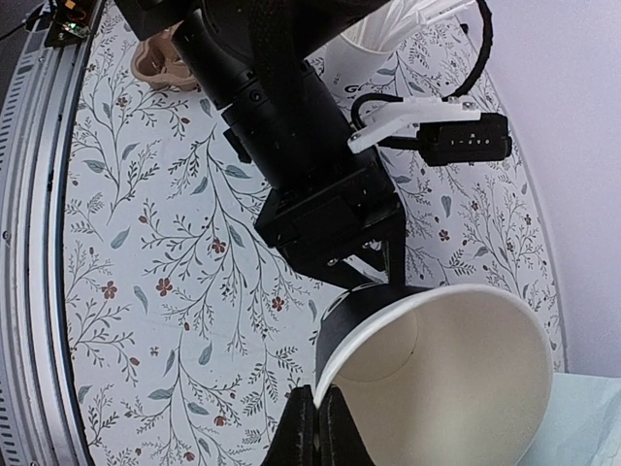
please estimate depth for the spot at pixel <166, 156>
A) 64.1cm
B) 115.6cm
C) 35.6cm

C)

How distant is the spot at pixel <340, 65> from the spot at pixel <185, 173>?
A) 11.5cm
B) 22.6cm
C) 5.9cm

B)

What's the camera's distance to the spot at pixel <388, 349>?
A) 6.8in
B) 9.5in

A)

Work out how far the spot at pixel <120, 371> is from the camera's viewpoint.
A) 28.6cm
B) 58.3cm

A)

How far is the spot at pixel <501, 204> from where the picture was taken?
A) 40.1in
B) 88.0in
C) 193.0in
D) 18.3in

D)

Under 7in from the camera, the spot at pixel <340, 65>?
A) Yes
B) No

B)

